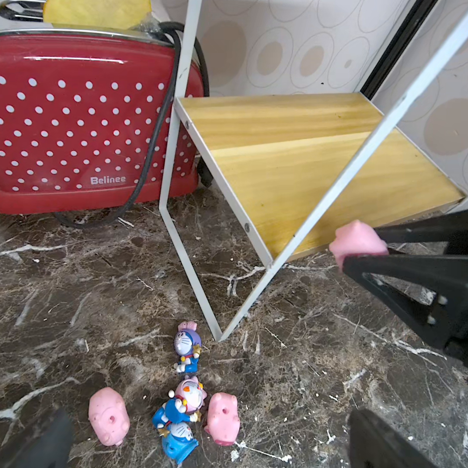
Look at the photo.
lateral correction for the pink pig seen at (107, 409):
left
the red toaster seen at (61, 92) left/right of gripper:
left
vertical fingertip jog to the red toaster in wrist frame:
up: 3.7 in
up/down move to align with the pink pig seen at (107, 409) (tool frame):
down: 5.7 in
